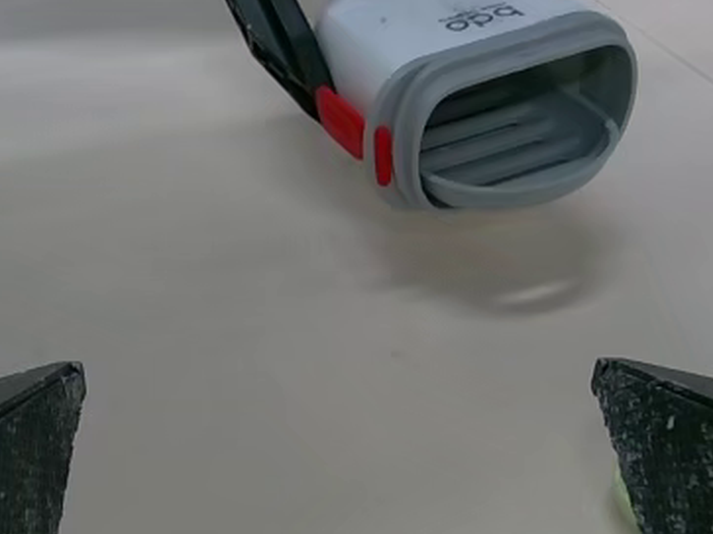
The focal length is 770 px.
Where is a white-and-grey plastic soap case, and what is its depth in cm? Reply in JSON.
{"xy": [464, 103], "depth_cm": 20.9}
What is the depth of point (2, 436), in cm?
7.4
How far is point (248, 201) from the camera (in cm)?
24.3
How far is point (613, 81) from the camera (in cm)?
20.6
